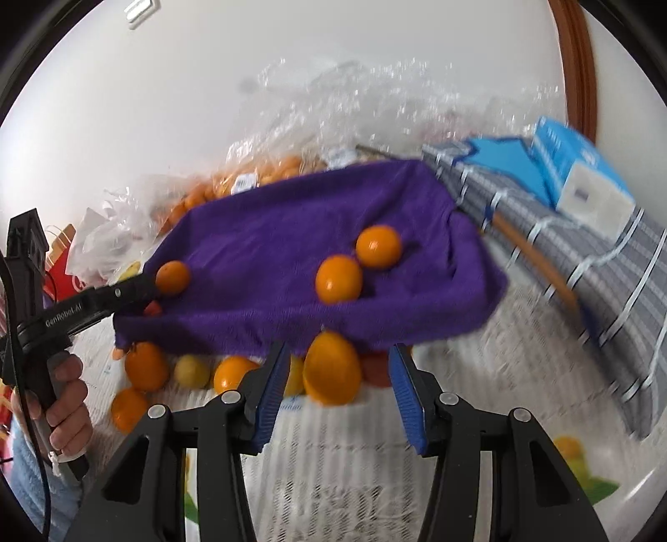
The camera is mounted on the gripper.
> Give me the depth of point [234, 108]. Roughly is fine. Tell me briefly.
The image puts point [234, 108] at a depth of 36 centimeters.
> What's the length of the vector from point [416, 334] to point [426, 360]? Roughly is fine. Tell me briefly.
Point [416, 334] and point [426, 360] sit about 2 centimeters from each other.
> Tell me the depth offset from point [342, 448] to point [416, 334]. Roughly is fine. Use a full sentence.
The additional distance from the camera to point [416, 334], beyond point [342, 448], is 2 centimeters.
> Of point [490, 134] and point [279, 414], which is a longer way from the camera? Use a full sentence.
Depth comparison of point [490, 134] and point [279, 414]: the farther is point [490, 134].
> How far into the scene is point [419, 318], counting from the camera? Roughly is fine. Use a full sentence.
In this image, the depth of point [419, 318] is roughly 13 centimeters.
> How far away from the viewer does point [426, 360] sit? Roughly is fine. Tell me briefly.
The camera sees point [426, 360] at a depth of 14 centimeters.
